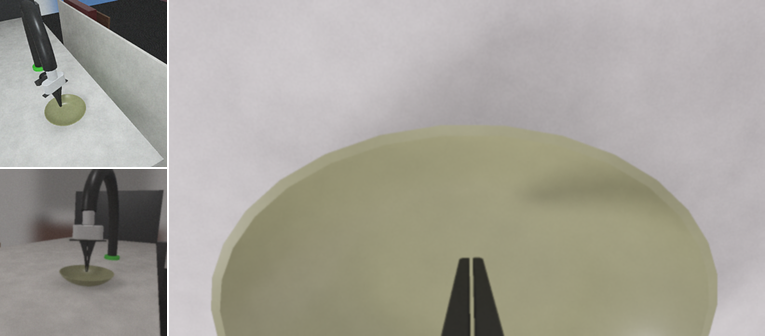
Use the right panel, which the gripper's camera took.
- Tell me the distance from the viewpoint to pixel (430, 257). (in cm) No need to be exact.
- Approx. 15 centimeters
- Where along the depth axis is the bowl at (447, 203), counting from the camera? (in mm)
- Approx. 140 millimeters
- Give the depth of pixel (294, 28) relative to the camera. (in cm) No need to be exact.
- Approx. 11 centimeters
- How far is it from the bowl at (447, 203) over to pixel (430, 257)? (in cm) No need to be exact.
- Approx. 3 centimeters
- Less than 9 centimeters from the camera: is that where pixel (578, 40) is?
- No
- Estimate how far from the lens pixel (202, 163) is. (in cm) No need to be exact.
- Approx. 13 centimeters
